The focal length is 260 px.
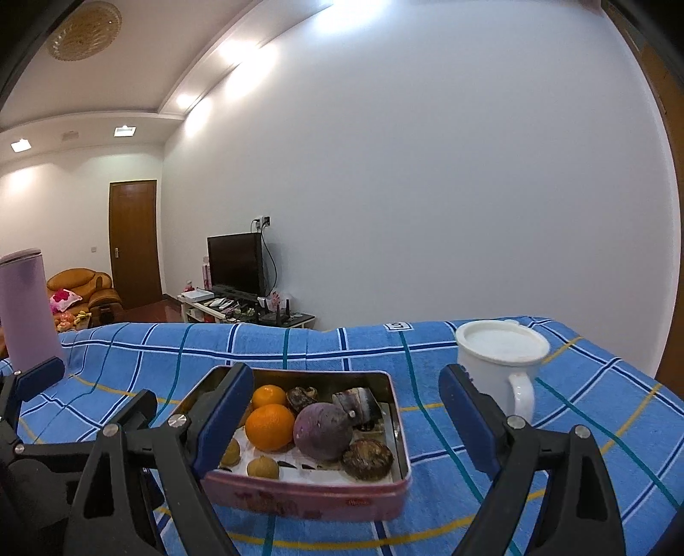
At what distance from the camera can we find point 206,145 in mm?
2265

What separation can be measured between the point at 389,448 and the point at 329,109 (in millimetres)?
1689

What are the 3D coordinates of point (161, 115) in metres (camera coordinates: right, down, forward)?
(-2.598, -2.534, 2.366)

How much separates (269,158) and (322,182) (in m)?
0.595

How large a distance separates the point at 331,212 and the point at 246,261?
75.8 cm

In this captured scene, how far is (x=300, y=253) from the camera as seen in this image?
5.425 feet

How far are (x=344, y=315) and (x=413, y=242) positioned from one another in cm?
59.3

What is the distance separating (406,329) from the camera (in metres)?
0.352

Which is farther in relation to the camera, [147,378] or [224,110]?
[224,110]

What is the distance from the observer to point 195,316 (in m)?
2.108

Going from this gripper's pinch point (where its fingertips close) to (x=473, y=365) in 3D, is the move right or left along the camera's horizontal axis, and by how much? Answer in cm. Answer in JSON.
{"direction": "right", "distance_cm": 11.2}

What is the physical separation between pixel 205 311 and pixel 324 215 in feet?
3.825

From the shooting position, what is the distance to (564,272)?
791 mm

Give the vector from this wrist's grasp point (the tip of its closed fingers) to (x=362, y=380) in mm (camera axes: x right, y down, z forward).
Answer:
(18, 56, 143)

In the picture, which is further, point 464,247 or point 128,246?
point 128,246

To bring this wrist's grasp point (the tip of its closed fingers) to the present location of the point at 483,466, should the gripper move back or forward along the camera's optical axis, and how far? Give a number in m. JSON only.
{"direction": "back", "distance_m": 0.063}

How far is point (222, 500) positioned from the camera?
137mm

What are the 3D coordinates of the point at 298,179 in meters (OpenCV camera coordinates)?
(-0.300, -0.739, 1.563)

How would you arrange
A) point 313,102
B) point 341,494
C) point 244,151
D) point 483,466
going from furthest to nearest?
point 244,151, point 313,102, point 341,494, point 483,466

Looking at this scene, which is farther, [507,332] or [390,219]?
[390,219]

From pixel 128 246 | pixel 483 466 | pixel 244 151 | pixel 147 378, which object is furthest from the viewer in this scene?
pixel 128 246

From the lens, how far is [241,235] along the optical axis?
1.789 meters

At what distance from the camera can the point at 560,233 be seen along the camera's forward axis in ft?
2.540

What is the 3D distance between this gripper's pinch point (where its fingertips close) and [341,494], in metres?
0.087

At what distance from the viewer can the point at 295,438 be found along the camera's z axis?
0.193 metres

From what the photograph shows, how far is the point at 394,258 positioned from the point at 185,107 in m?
3.632

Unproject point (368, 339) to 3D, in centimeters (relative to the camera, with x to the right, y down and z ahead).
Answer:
(3.0, 5.8, 33.7)
